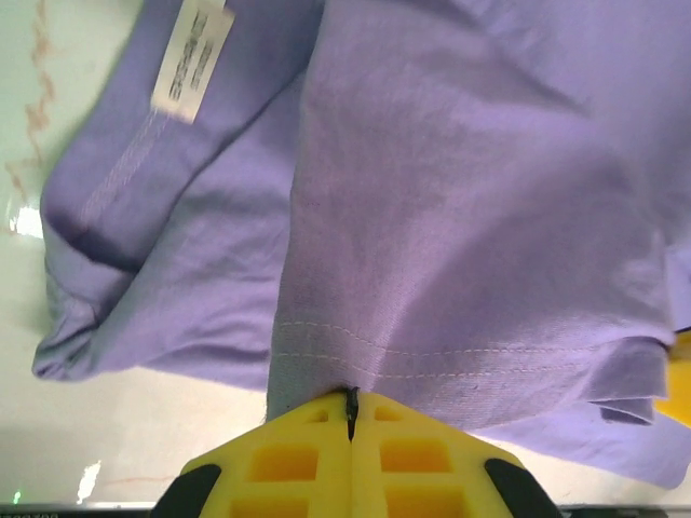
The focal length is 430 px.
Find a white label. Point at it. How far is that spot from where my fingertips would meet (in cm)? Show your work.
Where the fingertips would meet: at (353, 416), depth ≈ 9.4 cm
White label: at (192, 56), depth ≈ 14.9 cm
Ahead = object depth - fingertip depth = 14.9 - 9.4 = 5.5 cm
Right of the fingertips ≈ -5.6 cm
Down from the fingertips ≈ -10.6 cm
Distance = √(ahead² + right² + down²) = √(5.5² + (-5.6)² + (-10.6)²) = 13.2 cm
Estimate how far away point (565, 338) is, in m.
0.161
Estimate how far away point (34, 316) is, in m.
0.176
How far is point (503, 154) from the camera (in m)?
0.179
